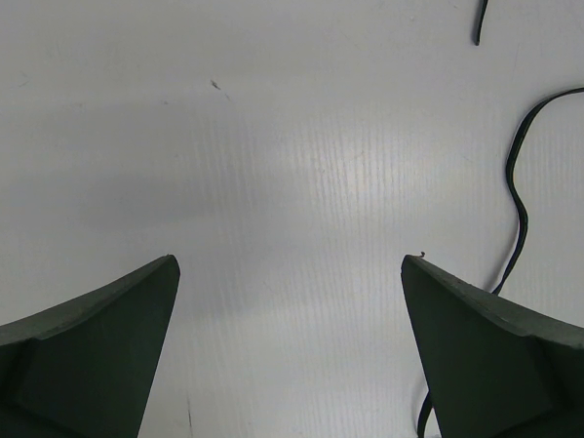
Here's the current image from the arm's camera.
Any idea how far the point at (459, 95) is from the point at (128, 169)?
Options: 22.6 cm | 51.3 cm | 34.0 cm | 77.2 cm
22.6 cm
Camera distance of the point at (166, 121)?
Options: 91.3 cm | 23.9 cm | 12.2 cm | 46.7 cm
23.9 cm
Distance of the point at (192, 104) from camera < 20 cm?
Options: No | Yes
No
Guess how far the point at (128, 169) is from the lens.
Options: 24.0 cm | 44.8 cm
24.0 cm
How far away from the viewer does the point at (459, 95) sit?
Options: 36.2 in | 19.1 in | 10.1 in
10.1 in
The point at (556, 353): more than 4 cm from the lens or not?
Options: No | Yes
Yes
